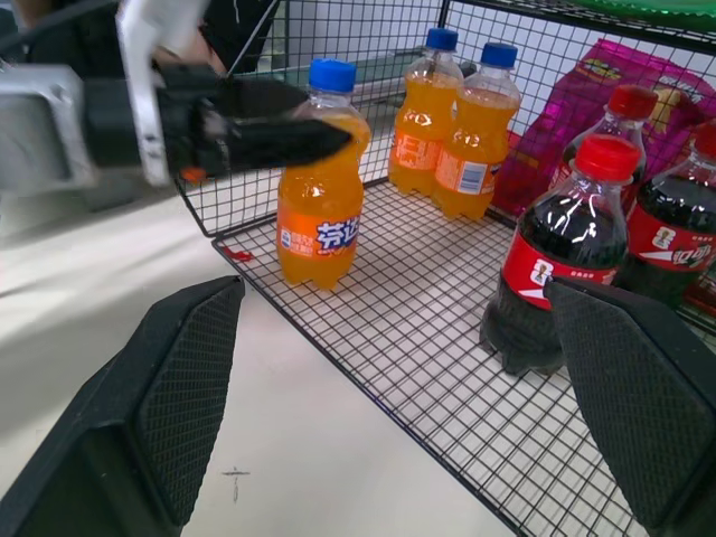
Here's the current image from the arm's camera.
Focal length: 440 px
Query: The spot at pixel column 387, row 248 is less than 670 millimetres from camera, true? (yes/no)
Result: Yes
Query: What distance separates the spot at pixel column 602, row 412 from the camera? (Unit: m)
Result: 0.079 metres
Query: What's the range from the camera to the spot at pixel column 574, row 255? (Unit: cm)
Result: 23.6 centimetres
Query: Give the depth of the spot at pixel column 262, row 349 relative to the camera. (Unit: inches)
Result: 11.5 inches
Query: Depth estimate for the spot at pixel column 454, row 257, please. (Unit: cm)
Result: 39.8 centimetres
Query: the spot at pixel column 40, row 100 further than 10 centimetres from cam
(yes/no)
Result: Yes
